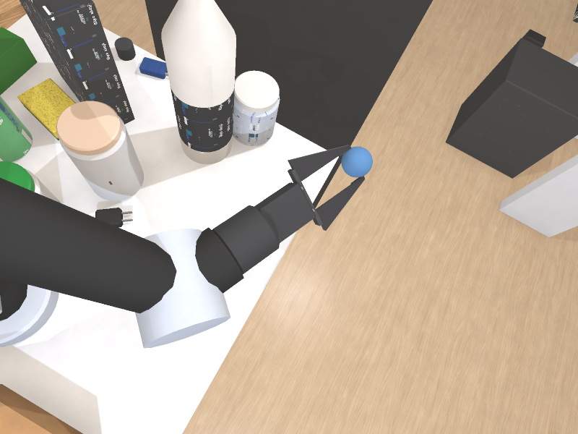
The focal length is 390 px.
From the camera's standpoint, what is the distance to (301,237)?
159.5cm

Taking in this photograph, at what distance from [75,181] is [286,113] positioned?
650 millimetres

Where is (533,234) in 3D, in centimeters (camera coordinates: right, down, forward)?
(112.7, 8.2, 177.9)

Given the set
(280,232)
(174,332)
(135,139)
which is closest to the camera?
(174,332)

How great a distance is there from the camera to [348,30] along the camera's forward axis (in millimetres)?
794

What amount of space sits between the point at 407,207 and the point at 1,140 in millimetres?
1502

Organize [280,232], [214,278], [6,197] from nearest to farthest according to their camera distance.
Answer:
[6,197]
[214,278]
[280,232]

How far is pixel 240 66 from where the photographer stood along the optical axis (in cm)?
104.5

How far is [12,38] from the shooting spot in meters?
0.629

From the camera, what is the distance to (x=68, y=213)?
34.0 centimetres

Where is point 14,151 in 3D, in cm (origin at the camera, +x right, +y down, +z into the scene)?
(-42.0, -10.0, 59.0)

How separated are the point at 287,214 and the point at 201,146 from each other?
0.694 feet

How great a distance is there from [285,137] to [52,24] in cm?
38.0

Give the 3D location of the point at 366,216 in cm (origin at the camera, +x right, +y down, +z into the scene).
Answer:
(33.8, -0.2, 167.8)

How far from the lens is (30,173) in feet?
1.693

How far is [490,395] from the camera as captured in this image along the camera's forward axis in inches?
58.25

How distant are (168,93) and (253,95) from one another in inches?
7.87

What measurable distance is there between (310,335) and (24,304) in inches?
43.02

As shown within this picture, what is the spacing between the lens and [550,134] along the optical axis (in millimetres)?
1584

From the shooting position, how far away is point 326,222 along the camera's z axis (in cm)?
52.4

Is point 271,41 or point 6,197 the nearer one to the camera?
point 6,197

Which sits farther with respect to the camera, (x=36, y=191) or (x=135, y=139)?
(x=135, y=139)
